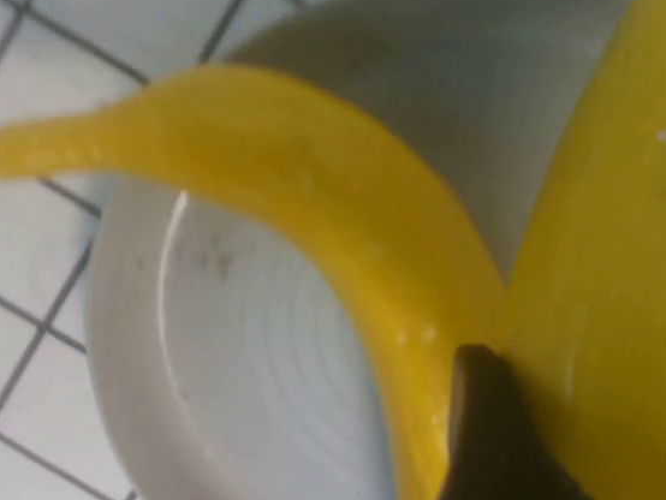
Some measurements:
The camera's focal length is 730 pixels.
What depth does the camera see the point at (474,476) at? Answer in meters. 0.079 meters
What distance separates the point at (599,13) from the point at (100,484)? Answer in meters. 0.187 meters
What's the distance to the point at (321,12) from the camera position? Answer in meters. 0.172 meters
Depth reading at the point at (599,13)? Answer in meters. 0.174 meters
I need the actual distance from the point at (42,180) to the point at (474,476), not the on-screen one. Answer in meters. 0.161 meters
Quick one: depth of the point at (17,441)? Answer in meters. 0.218 meters
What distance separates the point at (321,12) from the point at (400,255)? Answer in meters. 0.060 meters
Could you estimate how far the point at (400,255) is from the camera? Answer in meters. 0.160 meters
